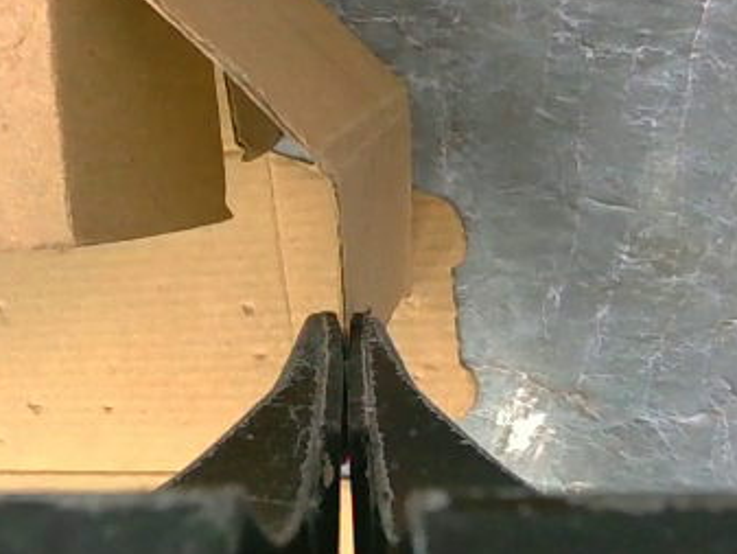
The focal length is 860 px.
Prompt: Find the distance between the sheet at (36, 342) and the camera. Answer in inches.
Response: Somewhere near 9.8 inches.

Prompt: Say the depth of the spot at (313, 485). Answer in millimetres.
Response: Estimated at 82 millimetres.

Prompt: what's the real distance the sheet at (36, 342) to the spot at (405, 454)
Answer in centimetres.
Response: Somewhere around 18.8 centimetres.

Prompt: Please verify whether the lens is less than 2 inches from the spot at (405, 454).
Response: no

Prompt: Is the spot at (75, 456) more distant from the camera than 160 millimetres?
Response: yes

